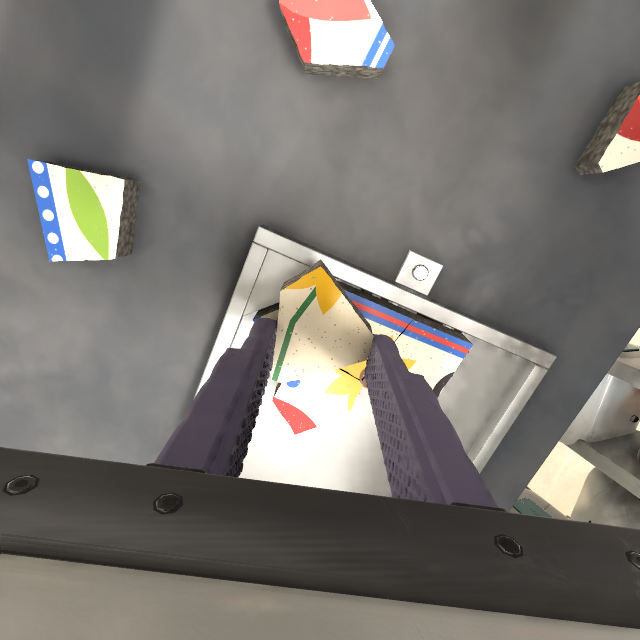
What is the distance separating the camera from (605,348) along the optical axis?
26.4cm

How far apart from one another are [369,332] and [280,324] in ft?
0.14

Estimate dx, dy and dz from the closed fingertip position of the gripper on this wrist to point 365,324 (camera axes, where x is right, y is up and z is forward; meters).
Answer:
(0.021, 0.012, -0.011)

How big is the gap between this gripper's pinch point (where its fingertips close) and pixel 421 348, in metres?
0.07

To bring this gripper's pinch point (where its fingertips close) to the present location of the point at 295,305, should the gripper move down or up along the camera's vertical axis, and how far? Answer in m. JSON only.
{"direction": "up", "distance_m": 0.022}

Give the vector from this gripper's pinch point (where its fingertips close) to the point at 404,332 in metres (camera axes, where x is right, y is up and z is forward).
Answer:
(0.049, 0.007, 0.027)

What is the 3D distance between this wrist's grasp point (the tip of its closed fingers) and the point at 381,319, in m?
0.04

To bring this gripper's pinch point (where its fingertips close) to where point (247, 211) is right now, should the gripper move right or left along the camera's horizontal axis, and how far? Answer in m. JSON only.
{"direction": "left", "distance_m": 0.045}

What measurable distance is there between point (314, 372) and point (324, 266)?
0.05 metres

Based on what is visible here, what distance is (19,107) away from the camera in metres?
0.23

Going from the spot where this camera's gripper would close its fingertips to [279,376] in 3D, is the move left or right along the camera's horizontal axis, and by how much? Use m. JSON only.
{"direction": "left", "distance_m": 0.022}

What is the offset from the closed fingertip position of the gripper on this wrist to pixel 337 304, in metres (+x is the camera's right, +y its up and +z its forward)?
(0.007, 0.022, -0.014)

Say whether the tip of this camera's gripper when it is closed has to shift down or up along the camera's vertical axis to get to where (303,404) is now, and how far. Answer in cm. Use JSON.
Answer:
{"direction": "down", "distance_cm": 3.8}

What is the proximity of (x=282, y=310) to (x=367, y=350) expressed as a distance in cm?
4.7

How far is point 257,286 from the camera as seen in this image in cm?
24.0

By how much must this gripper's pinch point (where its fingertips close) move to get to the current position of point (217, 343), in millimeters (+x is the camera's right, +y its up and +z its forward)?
(-65, 0, 43)

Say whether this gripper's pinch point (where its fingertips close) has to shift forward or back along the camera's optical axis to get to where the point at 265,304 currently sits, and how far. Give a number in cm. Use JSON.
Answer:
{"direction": "forward", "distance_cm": 3.5}

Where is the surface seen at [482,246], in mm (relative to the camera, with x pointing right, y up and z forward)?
(100, 45, 246)

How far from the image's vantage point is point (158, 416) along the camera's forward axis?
0.28 metres

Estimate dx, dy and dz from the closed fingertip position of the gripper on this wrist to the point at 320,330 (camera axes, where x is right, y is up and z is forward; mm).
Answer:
(-1, 9, -10)
